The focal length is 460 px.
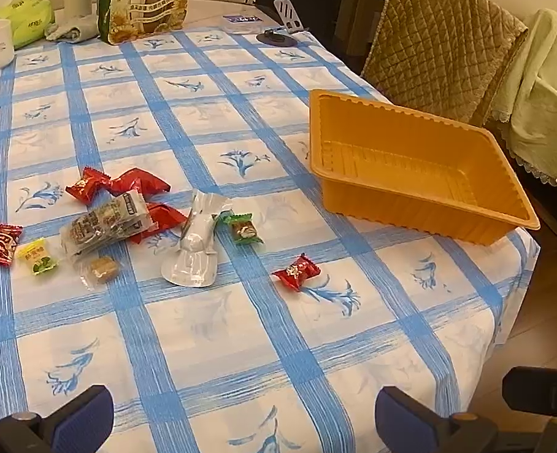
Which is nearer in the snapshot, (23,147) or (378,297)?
(378,297)

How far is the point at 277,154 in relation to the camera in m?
0.586

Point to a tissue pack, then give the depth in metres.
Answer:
[20,8], 0.771 metres

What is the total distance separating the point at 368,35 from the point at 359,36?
3.79 inches

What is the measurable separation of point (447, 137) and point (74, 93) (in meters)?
0.564

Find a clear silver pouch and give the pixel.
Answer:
[194, 248]

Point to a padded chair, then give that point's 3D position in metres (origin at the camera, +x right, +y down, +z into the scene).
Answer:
(440, 57), at (0.431, -0.454, 1.109)

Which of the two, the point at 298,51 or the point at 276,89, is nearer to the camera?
the point at 276,89

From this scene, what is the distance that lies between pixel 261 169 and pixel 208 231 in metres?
0.155

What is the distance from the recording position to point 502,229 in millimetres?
491

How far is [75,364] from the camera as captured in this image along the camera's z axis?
324 millimetres

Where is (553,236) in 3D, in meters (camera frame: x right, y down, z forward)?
(1.332, 0.012, 1.939)

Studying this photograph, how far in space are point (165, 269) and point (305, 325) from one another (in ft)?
0.444

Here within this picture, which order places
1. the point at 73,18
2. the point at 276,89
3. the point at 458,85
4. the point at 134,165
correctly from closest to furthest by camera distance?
the point at 134,165 < the point at 276,89 < the point at 73,18 < the point at 458,85

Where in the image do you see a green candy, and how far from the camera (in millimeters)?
(241, 228), 452 millimeters

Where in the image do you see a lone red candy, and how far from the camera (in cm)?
(295, 273), 41.4 cm

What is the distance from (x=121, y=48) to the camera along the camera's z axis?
812mm

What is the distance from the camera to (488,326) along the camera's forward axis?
0.432 m

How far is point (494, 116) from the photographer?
2060 mm

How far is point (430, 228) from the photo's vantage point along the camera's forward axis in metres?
0.512

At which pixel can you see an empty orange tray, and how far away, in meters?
(415, 175), 0.611 meters

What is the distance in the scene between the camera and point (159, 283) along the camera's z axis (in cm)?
40.1

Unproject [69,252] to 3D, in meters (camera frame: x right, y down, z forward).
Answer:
(-0.192, 0.021, 0.393)
